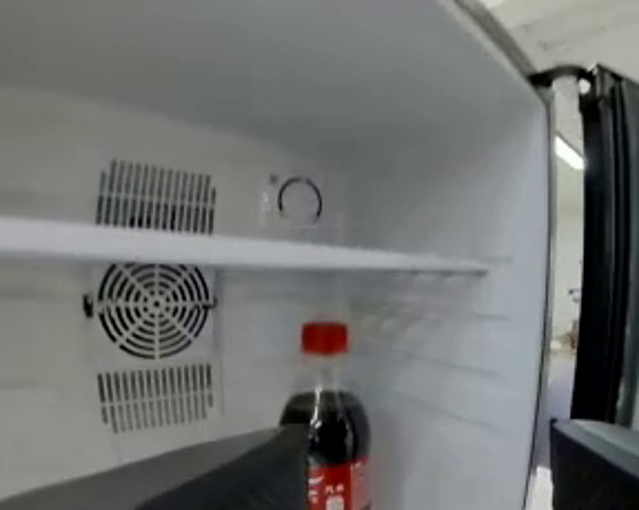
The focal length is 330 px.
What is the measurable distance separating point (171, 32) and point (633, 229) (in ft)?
0.923

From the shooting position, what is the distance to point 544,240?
0.582ft

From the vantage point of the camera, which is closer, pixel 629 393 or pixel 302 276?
pixel 629 393

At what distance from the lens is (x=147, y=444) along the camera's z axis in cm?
24.9

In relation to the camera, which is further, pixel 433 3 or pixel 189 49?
pixel 189 49

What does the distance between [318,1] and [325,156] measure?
193 millimetres

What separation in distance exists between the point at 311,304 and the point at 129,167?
0.193 m

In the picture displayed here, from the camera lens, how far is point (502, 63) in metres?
0.150

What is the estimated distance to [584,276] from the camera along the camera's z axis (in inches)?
6.26

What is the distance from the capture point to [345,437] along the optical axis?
0.190 meters

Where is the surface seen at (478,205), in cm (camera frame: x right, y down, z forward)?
(11.1, -3.7, 21.8)

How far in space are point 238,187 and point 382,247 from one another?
0.136 m

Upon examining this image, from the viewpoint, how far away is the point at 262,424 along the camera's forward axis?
0.300 meters

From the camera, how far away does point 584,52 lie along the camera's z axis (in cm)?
153.8

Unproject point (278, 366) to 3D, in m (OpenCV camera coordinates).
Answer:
(-0.041, 0.103, 0.311)

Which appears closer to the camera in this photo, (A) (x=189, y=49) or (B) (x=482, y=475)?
(A) (x=189, y=49)

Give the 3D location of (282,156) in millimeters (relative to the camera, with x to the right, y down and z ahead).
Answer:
(-35, -90, 310)

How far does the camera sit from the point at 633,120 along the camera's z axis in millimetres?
142

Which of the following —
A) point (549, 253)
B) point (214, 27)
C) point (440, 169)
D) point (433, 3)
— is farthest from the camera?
point (440, 169)

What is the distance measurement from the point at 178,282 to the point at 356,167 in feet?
0.631

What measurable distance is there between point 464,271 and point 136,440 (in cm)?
28.4

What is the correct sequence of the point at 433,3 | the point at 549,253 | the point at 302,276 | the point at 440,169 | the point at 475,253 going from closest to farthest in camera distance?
the point at 433,3, the point at 549,253, the point at 475,253, the point at 440,169, the point at 302,276

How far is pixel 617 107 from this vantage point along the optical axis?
14.5 cm
